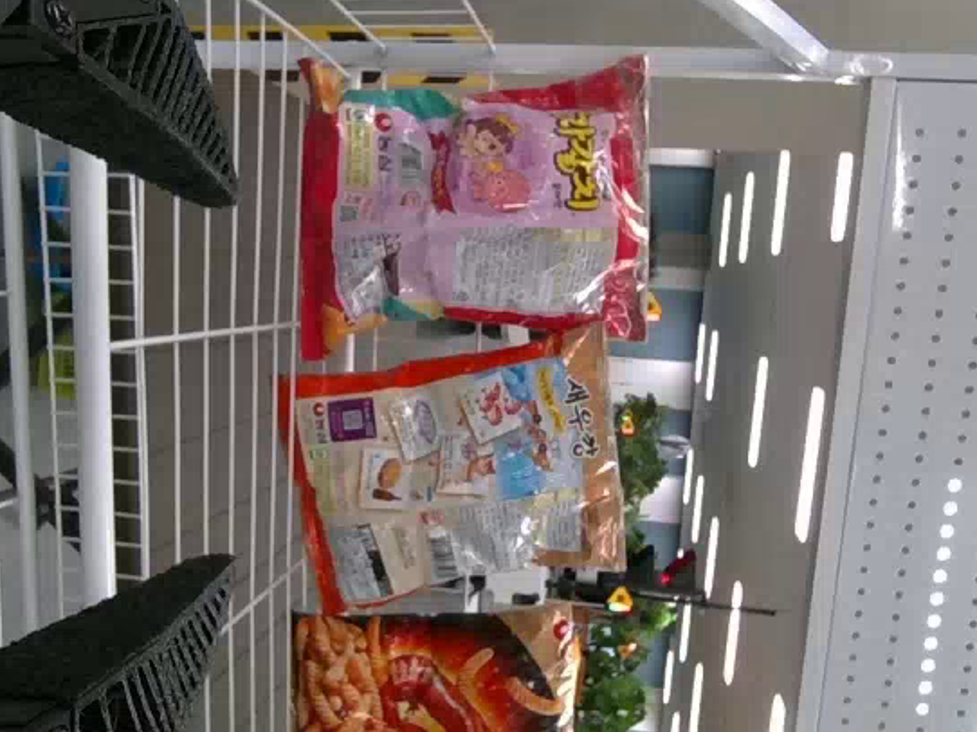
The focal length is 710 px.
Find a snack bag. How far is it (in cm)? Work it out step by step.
Position in the image: (451, 702)
Endpoints: (296, 711), (572, 711)
Apparent span = 572 − 296 = 276 px
True span ≈ 18.5 cm
Distance = focal length × true span ÷ apparent span = 710 × 18.5 ÷ 276 = 47.6 cm
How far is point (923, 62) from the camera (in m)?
0.433
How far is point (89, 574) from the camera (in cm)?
25.6
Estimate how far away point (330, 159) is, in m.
0.408
